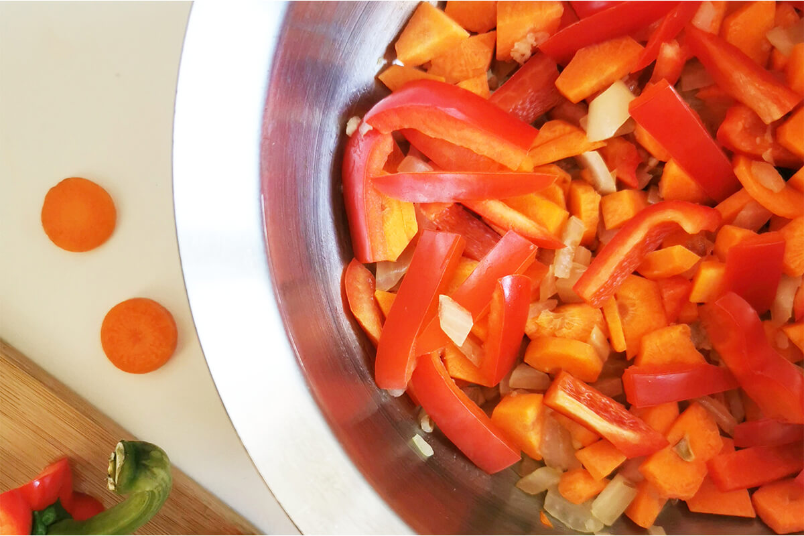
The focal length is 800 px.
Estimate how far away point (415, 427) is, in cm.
25.0
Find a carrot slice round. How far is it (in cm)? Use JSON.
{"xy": [138, 335], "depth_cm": 26.1}
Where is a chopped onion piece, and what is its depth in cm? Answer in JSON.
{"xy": [608, 112], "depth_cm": 24.7}
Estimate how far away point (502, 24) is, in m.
0.249
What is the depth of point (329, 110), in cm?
24.3
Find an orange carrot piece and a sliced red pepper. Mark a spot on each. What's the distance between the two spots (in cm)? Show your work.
Orange carrot piece: at (597, 68), depth ≈ 24.7 cm
Sliced red pepper: at (459, 185), depth ≈ 24.2 cm
Difference across the image ≈ 5.7 cm
Depth difference = 24.7 − 24.2 = 0.5 cm
Straight-line distance = √(difference across the image² + depth difference²) = √(5.7² + 0.5²) = 5.7 cm
